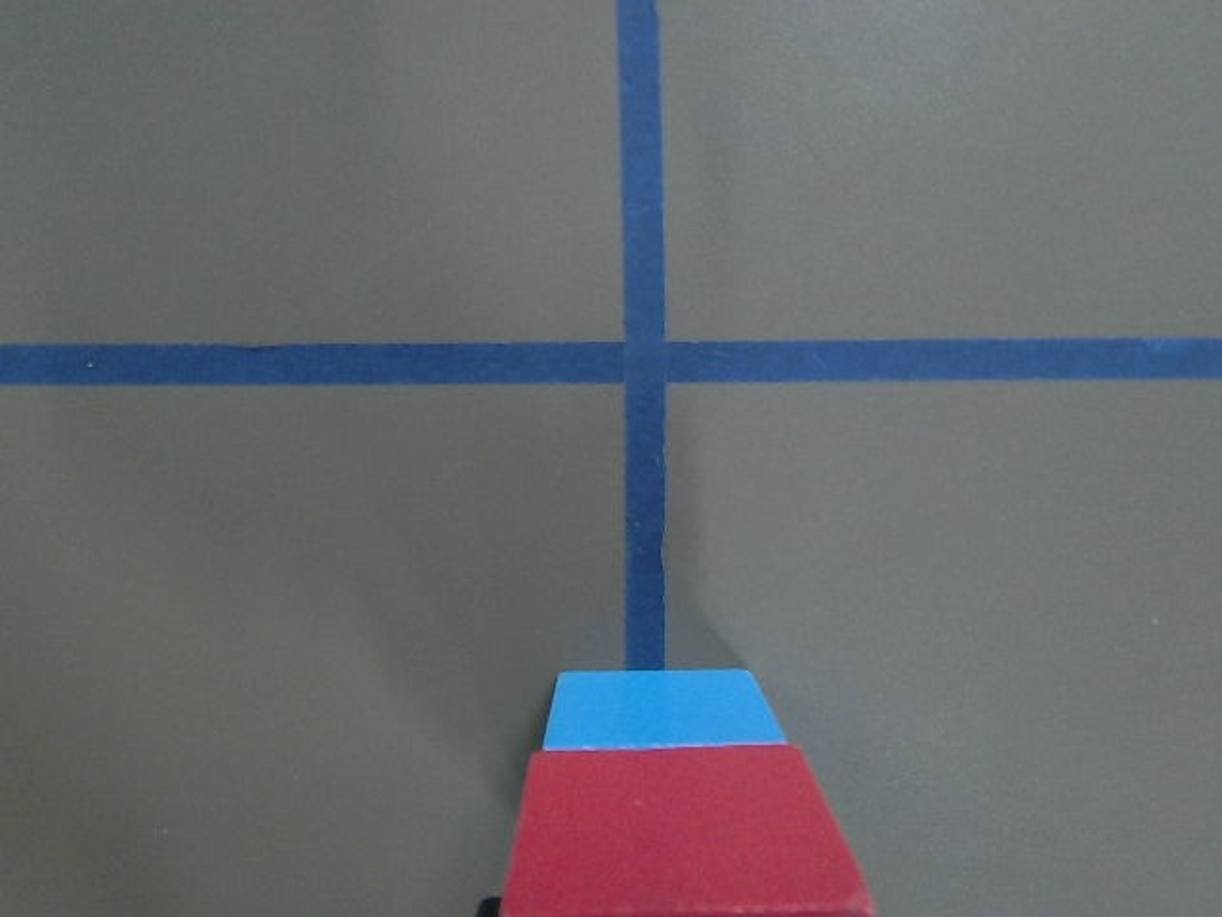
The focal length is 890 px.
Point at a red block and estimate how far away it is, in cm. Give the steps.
Pixel: (711, 831)
Endpoints: (518, 831), (839, 831)
Size in the image = 839 − 518 = 321 px
Physical size ≈ 5.1 cm
Distance from the camera = focal length × physical size ÷ size in the image = 890 × 5.1 ÷ 321 = 14.1 cm
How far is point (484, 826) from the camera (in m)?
0.23
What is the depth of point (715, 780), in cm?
15.6
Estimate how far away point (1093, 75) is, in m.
0.21
